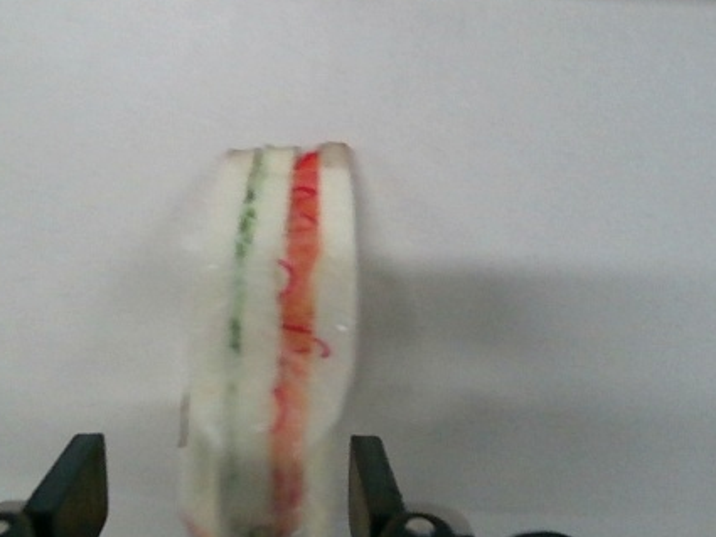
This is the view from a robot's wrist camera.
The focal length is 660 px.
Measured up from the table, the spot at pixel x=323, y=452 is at 2.4 inches.
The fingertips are 4.0 inches off the table.
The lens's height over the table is 10.0 inches.
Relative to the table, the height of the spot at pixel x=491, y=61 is 0.0 inches.
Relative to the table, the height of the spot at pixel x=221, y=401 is 2.5 inches.
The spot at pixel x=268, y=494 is 2.6 inches above the table.
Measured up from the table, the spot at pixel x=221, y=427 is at 2.6 inches.
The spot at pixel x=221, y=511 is 2.6 inches above the table.
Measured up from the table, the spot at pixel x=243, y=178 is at 1.1 inches.
